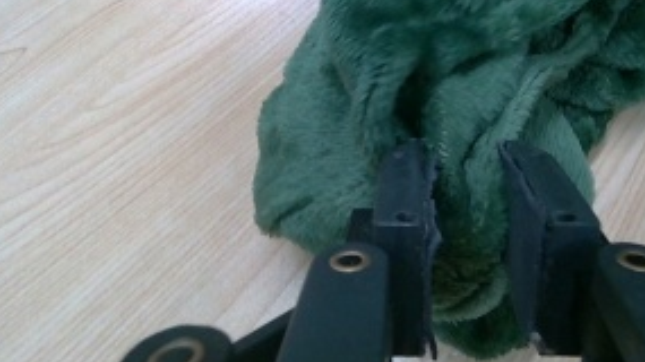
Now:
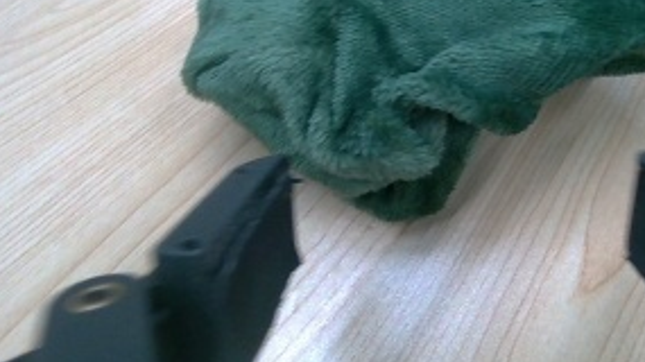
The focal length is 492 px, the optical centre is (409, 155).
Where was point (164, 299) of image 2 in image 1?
on the gripper
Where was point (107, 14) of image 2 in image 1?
[148, 110]
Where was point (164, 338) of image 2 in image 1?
on the gripper
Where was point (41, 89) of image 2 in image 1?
[85, 199]
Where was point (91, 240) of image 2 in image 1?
out of view
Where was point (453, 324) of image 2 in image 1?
out of view
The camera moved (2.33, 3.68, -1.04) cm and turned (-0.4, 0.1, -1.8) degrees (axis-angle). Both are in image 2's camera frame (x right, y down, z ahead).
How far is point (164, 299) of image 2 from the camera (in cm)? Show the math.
In image 1: it moves with the camera, so can't triangulate
Depth ≈ 6.6 cm
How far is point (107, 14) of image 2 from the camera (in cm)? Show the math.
In image 1: (148, 110)
Lens distortion: small
With the camera's turn undone = (148, 110) rotated by (0.4, -0.1, 1.8) degrees = (148, 98)
Parallax in y = 98 - 14 = 84 px
Pixels from centre = 98 - 155 = -57 px
Depth = (focal length * move down - pixels from centre * move ahead) / parallax = (492 * 3.68 - (-57) * (-1.04)) / 84 = (1810.56 - 59.28) / 84 = 1751.28 / 84 = 20.8 cm
